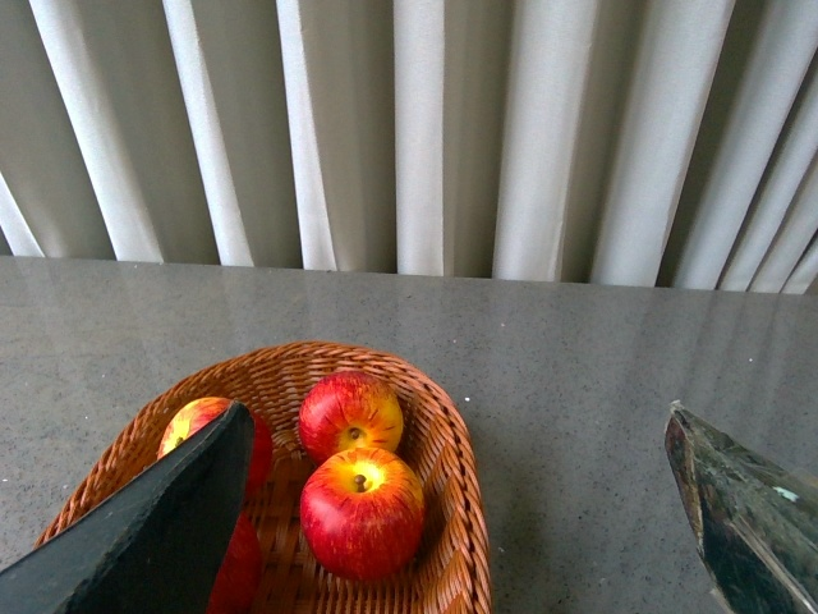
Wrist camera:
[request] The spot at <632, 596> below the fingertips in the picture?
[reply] Yes.
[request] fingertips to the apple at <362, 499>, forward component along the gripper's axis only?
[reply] 10.9 cm.
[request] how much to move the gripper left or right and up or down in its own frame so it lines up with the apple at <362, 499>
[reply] Left: 3.3 cm, down: 15.2 cm.
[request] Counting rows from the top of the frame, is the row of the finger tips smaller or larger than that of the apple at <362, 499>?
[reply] Smaller.
